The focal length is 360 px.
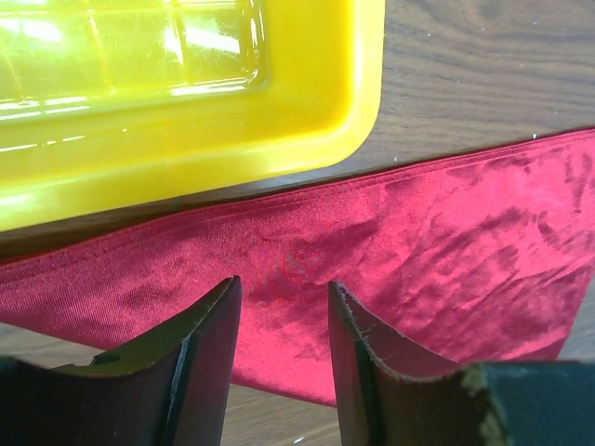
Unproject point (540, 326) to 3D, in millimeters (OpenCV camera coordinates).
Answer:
(246, 105, 372)

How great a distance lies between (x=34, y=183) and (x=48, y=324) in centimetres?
10.9

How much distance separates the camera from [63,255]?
0.15 meters

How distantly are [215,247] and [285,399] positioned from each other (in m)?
0.14

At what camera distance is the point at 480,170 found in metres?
0.23

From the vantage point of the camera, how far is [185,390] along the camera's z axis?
7.5cm

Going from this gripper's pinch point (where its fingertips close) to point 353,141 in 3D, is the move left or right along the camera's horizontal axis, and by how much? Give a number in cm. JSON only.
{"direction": "right", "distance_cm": 2.4}

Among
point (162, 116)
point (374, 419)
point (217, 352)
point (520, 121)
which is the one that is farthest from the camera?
point (520, 121)

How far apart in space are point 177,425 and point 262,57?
13.2 centimetres

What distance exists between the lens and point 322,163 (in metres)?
0.11

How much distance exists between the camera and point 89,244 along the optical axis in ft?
0.50

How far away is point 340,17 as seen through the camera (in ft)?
0.32

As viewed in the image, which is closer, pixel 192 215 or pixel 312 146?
pixel 312 146

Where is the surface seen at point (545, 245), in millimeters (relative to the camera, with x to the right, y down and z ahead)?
(204, 17, 303)

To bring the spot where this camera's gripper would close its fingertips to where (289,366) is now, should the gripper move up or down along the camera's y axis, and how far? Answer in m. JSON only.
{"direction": "down", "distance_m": 0.070}

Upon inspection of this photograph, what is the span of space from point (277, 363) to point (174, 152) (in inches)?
7.07

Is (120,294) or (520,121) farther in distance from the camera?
(520,121)

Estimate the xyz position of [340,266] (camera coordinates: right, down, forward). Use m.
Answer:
(0.022, 0.024, 0.219)

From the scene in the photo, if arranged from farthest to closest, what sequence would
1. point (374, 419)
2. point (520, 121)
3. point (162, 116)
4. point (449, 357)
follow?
point (449, 357) → point (520, 121) → point (162, 116) → point (374, 419)

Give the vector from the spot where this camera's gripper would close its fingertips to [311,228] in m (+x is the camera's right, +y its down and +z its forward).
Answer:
(0.013, -0.023, 0.049)

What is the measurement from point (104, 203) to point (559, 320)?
0.45 m

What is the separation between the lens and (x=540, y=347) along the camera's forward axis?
397 millimetres

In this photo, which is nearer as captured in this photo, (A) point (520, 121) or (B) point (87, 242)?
(B) point (87, 242)

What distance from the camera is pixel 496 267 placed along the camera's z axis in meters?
0.29

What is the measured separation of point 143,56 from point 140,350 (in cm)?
10.7

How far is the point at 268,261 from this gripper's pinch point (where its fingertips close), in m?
0.05

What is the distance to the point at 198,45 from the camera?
13.6cm
